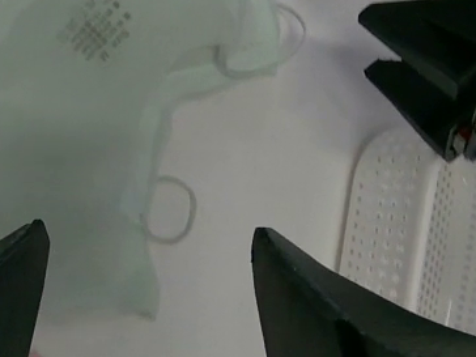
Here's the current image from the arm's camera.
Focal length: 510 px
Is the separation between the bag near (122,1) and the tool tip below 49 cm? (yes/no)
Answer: yes
